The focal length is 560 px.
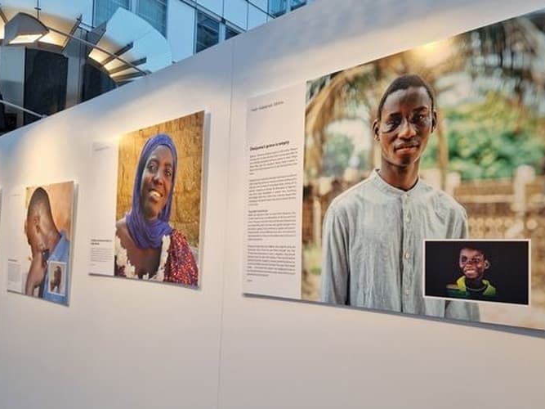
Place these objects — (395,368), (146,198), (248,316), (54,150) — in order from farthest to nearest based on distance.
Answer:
(54,150)
(146,198)
(248,316)
(395,368)

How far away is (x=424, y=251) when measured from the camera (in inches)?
75.1

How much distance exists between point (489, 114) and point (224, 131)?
4.73 feet

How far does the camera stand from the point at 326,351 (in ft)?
7.38

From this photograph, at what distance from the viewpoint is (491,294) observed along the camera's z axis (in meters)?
1.73

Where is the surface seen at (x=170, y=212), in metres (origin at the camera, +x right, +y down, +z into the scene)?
(-0.57, 0.04, 3.10)

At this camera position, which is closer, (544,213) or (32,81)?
(544,213)

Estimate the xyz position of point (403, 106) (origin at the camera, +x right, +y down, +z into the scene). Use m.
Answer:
(0.46, -0.34, 1.99)

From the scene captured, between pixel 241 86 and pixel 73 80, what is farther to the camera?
pixel 73 80

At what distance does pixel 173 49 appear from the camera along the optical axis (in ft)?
42.8

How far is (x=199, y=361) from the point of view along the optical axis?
2.87 m

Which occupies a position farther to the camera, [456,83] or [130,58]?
[130,58]

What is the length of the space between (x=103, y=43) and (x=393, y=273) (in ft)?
26.4

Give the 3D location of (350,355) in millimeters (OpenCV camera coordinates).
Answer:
(301, 580, 2157)

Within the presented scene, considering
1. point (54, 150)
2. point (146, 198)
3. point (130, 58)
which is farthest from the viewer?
point (130, 58)

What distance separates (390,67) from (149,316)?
6.68 ft

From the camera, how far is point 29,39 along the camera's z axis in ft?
14.8

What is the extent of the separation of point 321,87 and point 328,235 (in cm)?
62

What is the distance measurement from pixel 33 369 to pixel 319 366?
3.18 meters

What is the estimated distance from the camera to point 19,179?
520 cm

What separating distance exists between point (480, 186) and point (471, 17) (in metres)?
0.57

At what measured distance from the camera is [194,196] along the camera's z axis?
2.95 metres

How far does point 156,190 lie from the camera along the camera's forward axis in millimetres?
3201
